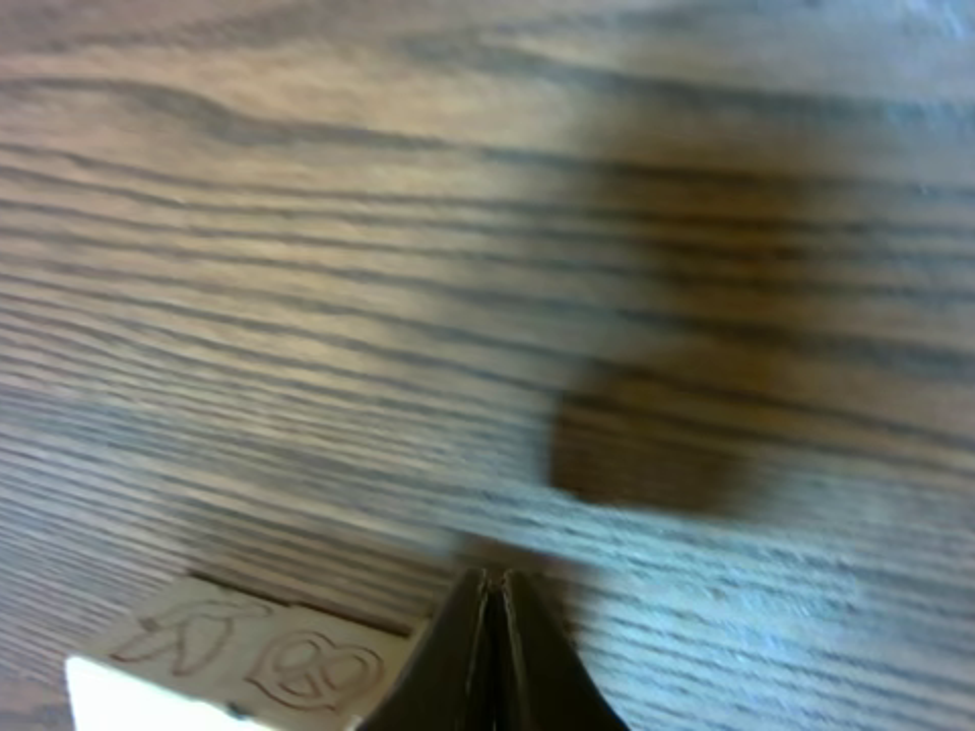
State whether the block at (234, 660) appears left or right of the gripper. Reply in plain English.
Relative to the end effector, the block at (234, 660) falls on the left.
